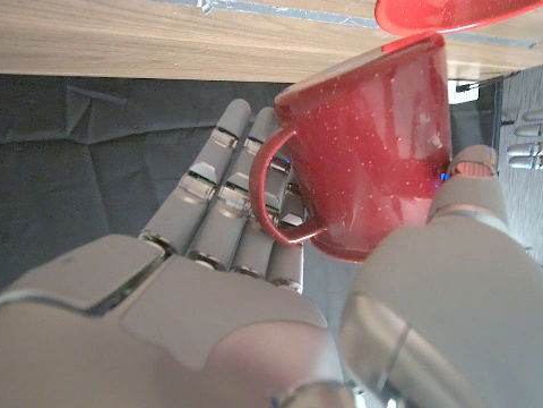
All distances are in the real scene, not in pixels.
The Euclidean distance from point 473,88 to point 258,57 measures 70.2 cm.
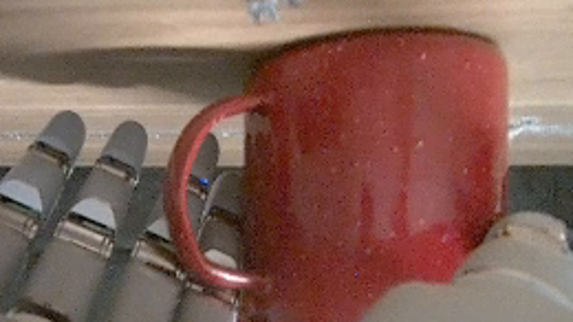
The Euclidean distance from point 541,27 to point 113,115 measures 17.8 cm.
